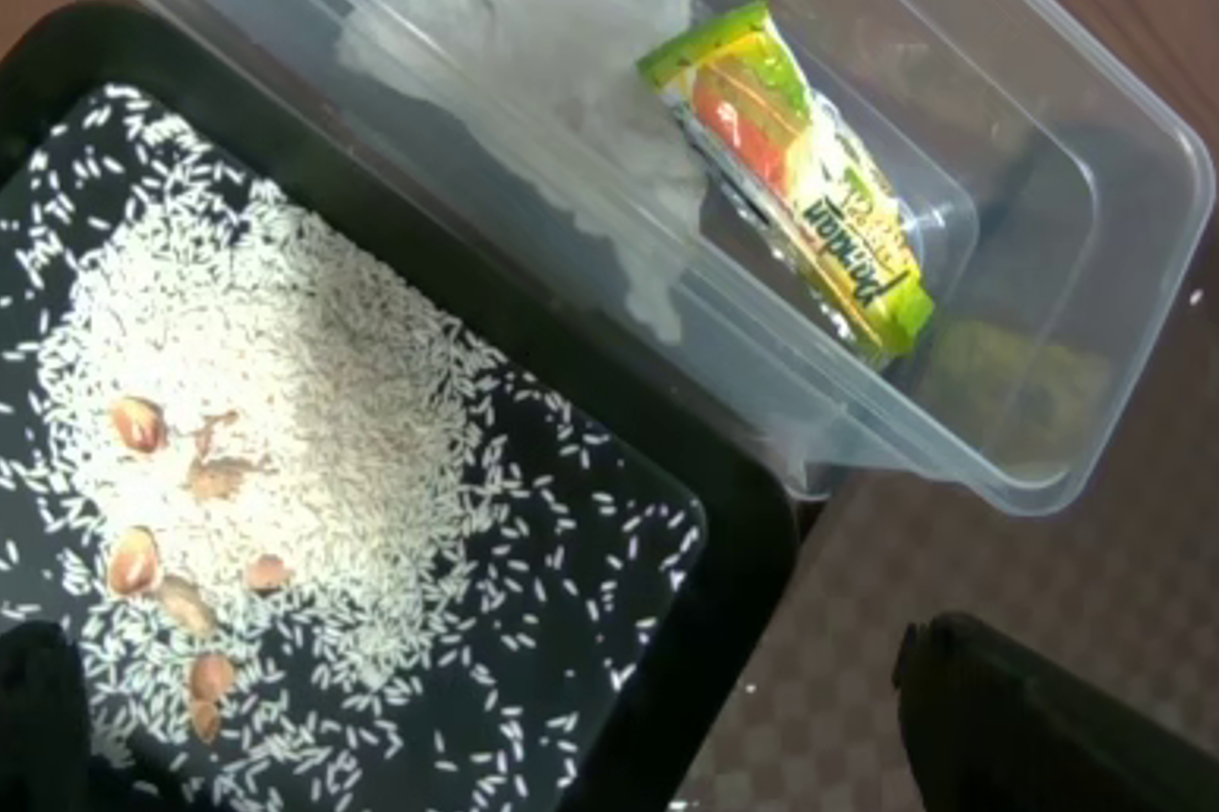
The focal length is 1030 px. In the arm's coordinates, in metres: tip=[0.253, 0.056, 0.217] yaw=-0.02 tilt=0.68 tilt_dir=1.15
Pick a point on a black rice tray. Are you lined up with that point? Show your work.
Black rice tray: pixel (448, 571)
Where the gripper would land if lowered straight down: (257, 533)
Error right in the image ≈ 0.060 m
Error up in the image ≈ -0.012 m
Image right, in the arm's axes = (cos(yaw), sin(yaw)) = (cos(-0.02), sin(-0.02)) = (1.000, -0.020)
Image up, in the arm's axes = (-sin(yaw), cos(yaw)) = (0.020, 1.000)
Move = error right · image right + error up · image up = 0.060 · (1.000, -0.020) + (-0.012) · (0.020, 1.000) = (0.060, -0.013) m
New position = tip + move = (0.253, 0.056) + (0.060, -0.013) = (0.313, 0.043) m
Distance to move = √(0.060² + (-0.013)²) = 0.061 m
Lined up (within 0.02 m)? 0.061 ≥ 0.02, so no
